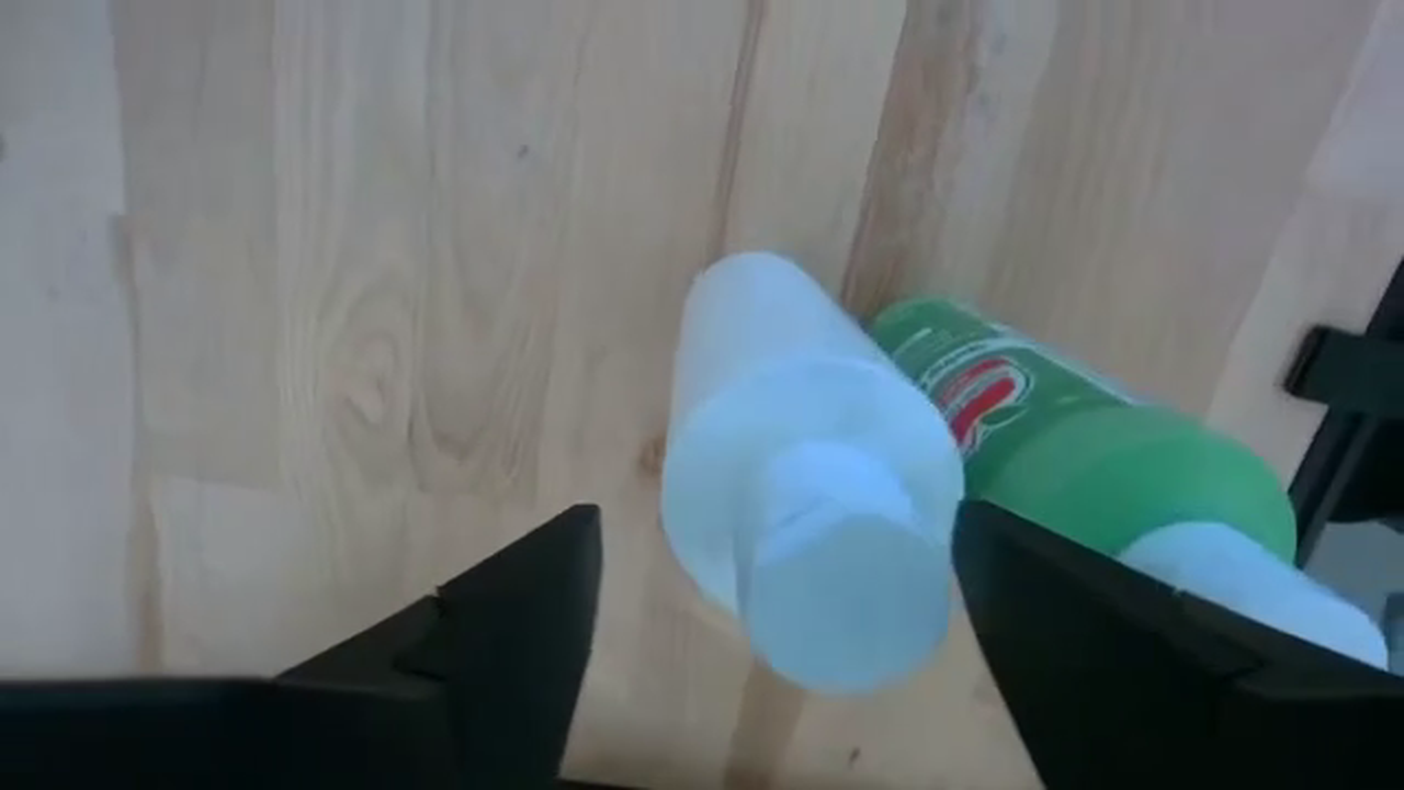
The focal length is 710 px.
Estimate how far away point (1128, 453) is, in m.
0.114
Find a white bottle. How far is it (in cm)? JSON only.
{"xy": [812, 468], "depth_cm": 10.6}
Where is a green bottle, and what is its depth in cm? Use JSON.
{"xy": [1093, 461], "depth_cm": 11.6}
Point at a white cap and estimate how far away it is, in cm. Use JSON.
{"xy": [841, 558], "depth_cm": 9.6}
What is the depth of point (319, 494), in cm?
26.6
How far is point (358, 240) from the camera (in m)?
0.235
